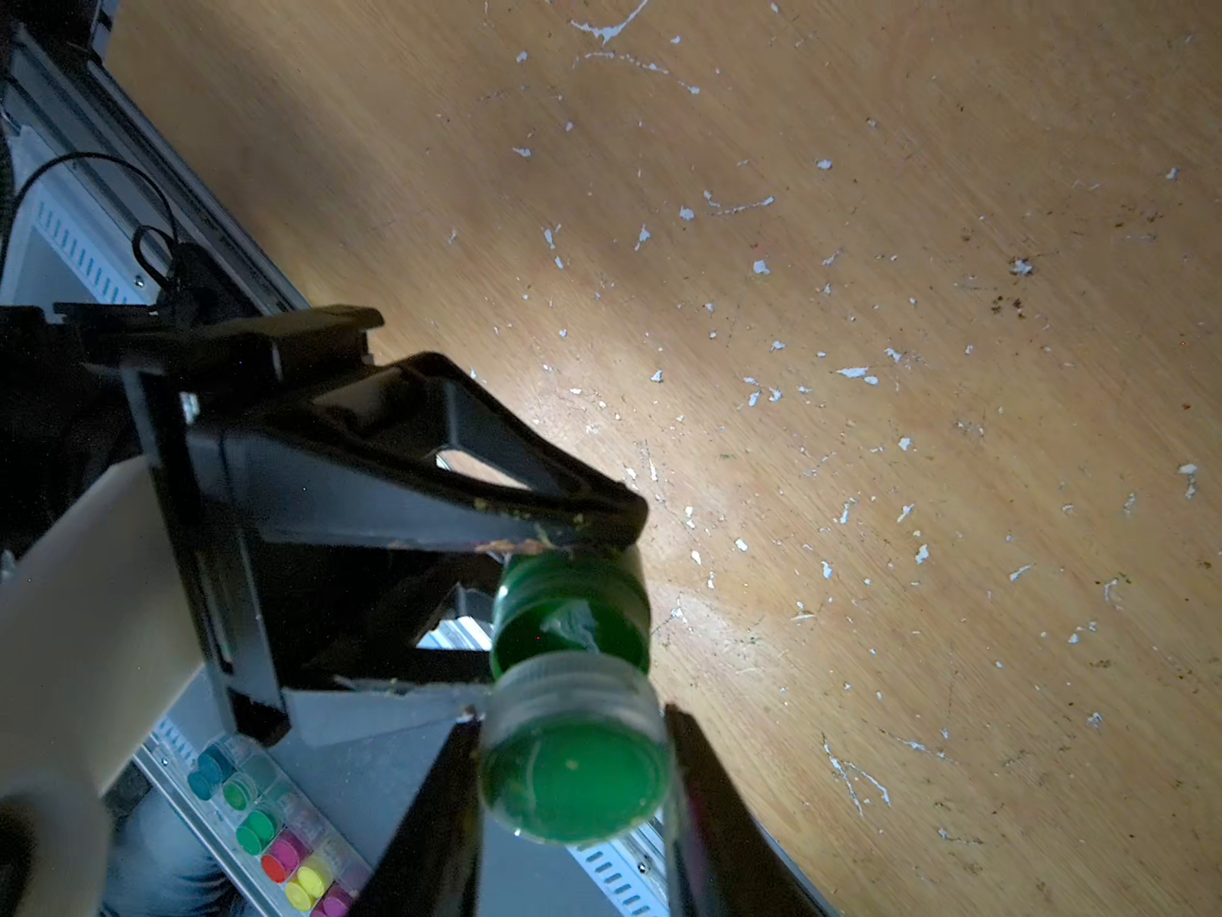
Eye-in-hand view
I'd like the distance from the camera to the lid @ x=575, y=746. Somewhere near 7.5 centimeters.
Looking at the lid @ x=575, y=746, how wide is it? Looks like 2.8 centimeters.
